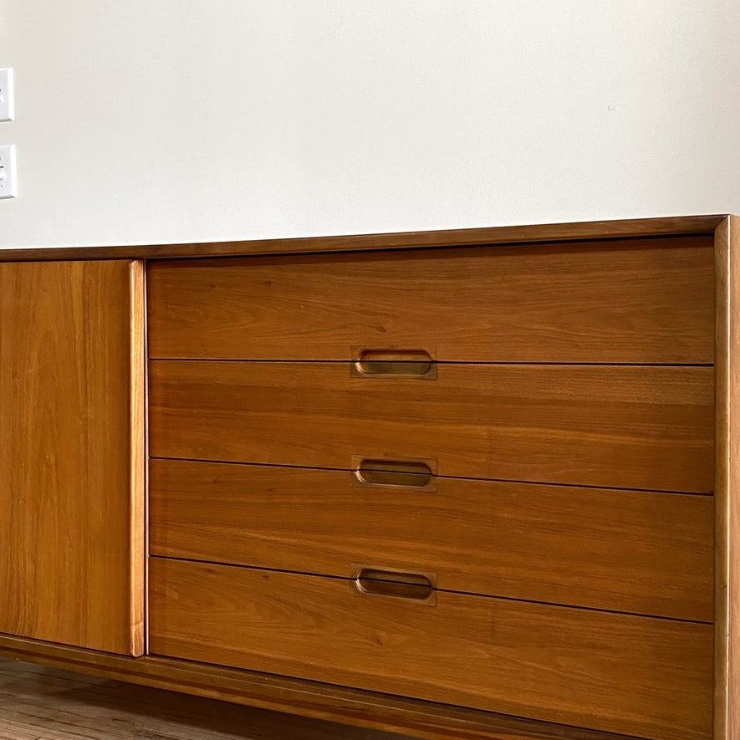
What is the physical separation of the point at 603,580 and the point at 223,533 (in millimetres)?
542

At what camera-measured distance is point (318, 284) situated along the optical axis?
1540 mm

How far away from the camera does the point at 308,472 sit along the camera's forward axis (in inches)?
61.4

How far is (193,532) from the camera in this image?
5.44 feet

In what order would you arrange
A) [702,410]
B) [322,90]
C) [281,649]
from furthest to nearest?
[322,90]
[281,649]
[702,410]

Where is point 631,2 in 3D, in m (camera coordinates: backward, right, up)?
(-1.80, 0.40, 0.56)

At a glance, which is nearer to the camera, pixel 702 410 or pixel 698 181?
pixel 702 410

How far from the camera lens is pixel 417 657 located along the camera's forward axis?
4.90 feet

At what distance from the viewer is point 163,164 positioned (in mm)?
2216

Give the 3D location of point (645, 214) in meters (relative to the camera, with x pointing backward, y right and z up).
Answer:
(-1.80, 0.42, 0.24)

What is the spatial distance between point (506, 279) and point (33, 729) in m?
1.15

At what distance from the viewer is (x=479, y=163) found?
1.92m

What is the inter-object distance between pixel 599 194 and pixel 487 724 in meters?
0.85

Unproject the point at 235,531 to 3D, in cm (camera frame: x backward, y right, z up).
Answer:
(-162, -19, -23)

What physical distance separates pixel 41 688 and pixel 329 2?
1379mm

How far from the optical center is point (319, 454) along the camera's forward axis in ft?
5.09

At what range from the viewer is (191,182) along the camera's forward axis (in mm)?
2190

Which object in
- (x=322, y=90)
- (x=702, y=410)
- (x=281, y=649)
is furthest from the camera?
(x=322, y=90)

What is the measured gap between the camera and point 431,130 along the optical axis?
196 cm

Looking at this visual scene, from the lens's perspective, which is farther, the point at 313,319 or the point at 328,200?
the point at 328,200

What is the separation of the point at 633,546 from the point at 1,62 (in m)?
1.72

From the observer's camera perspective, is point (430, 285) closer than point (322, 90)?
Yes

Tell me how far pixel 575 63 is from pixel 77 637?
1186 millimetres
